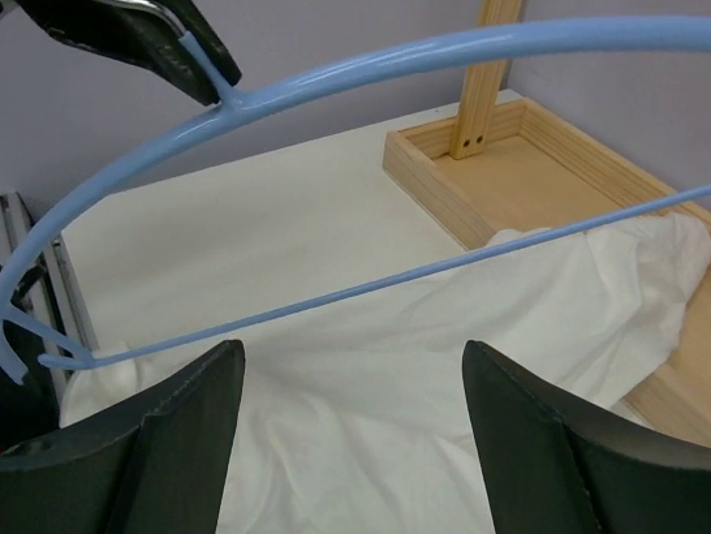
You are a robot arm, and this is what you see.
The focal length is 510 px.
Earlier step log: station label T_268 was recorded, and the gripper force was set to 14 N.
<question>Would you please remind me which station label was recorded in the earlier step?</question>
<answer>The recorded station label was T_268.</answer>
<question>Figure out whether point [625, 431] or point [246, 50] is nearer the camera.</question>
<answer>point [625, 431]</answer>
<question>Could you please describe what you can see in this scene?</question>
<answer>Two dark gripper fingers reach in over a pale tabletop where a crumpled piece of fabric is lying. A curved plastic frame with a thin straight bar crosses the view, held by another dark gripper at the upper left. On the right is a shallow wooden tray-like frame with an upright post, and part of the fabric rests over it.</answer>
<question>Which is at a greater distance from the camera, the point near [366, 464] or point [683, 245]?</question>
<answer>point [683, 245]</answer>
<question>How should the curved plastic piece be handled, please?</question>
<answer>Hold it firmly but gently, without bending it.</answer>
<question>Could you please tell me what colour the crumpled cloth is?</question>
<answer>The cloth is white.</answer>
